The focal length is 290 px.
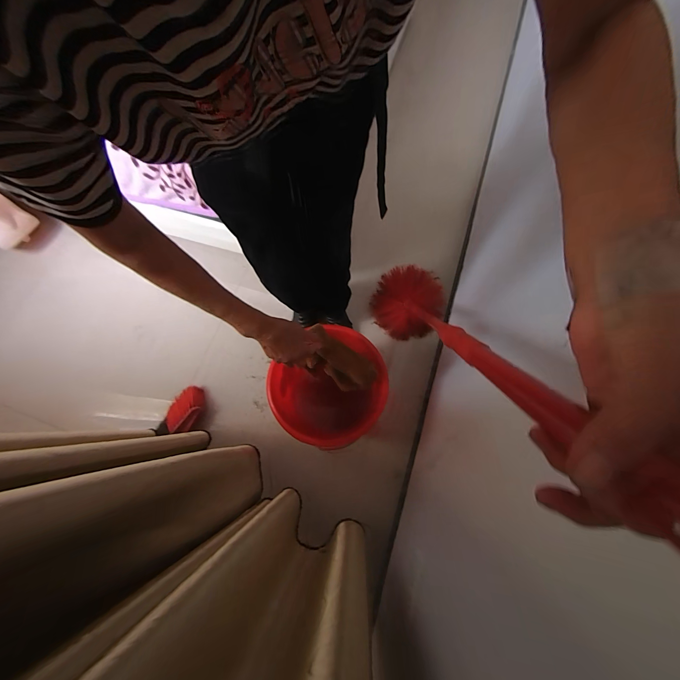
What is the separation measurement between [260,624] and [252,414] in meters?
0.642

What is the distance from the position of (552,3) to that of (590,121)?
0.258 feet

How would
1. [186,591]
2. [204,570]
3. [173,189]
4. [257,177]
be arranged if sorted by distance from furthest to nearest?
[173,189], [257,177], [204,570], [186,591]

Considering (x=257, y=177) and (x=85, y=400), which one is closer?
(x=257, y=177)

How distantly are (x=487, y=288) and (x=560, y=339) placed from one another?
27.6 cm

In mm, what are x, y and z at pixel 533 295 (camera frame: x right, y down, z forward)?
(421, -97, 627)

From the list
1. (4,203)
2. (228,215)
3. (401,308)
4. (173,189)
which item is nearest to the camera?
(228,215)

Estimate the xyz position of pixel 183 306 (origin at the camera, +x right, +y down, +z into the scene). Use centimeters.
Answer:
(-64.1, -13.8, 118.6)

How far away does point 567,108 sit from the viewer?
200 millimetres

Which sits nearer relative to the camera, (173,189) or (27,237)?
(173,189)

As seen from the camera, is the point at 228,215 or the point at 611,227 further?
the point at 228,215

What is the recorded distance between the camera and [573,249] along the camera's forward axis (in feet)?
0.592

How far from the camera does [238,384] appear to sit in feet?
3.403

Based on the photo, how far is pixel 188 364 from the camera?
41.91 inches

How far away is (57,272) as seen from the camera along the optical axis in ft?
4.190

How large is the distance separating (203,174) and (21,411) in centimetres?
136.5

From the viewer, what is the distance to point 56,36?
0.157 meters

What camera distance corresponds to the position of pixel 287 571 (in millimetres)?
571

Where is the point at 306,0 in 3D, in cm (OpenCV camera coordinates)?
(-2.2, -21.5, 18.3)

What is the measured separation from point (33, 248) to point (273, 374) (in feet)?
4.342

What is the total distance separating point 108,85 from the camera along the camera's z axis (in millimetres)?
192

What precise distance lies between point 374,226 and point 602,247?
118.5cm

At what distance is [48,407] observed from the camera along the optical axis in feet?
4.037
